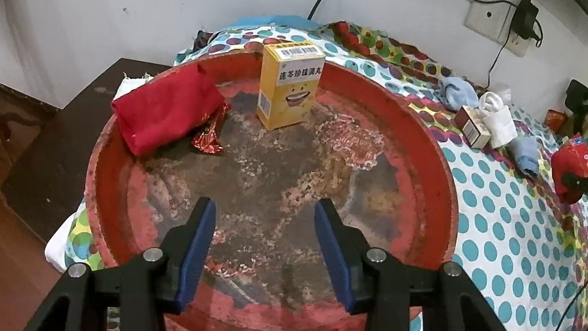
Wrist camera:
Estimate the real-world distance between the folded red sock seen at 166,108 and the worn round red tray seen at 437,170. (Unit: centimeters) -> about 26.3 centimeters
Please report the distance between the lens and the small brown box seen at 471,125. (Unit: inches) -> about 11.2 inches
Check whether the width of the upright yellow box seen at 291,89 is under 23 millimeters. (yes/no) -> no
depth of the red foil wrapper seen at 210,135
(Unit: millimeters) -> about 239 millimeters
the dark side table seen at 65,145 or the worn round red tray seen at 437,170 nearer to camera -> the worn round red tray
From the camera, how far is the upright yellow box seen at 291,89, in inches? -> about 9.6 inches
